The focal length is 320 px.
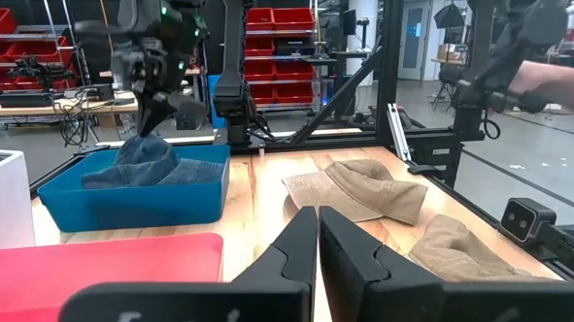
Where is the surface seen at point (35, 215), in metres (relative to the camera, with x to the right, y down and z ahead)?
(-0.413, 0.090, 0.512)

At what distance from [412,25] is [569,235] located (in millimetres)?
4484

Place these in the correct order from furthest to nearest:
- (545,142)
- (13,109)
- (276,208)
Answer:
(545,142) > (13,109) > (276,208)

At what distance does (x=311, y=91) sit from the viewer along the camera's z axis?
12.432 feet

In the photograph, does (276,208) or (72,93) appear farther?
(72,93)

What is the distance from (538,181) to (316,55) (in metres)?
2.41

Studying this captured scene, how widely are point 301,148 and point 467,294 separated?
77.8 centimetres

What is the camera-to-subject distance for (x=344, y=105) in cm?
80.8

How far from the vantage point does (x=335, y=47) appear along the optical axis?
3630 millimetres

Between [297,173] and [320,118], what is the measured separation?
0.20 m

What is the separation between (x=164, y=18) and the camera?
433mm

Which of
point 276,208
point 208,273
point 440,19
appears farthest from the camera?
point 440,19

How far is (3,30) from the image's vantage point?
3502mm

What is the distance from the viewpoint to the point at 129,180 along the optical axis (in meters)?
0.47

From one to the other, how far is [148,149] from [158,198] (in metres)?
0.12

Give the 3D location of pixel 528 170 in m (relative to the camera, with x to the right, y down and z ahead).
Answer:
(1.984, 0.076, 2.537)

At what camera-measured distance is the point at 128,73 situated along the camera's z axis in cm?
46.8

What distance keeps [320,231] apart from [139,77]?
1.532ft

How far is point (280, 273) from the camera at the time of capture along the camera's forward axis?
6.1 centimetres

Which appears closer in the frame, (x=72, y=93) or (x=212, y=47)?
(x=72, y=93)

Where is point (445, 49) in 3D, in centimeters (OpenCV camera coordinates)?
(207.0, -145.3, 409.9)

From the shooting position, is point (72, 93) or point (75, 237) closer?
point (75, 237)

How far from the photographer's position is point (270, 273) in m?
0.06
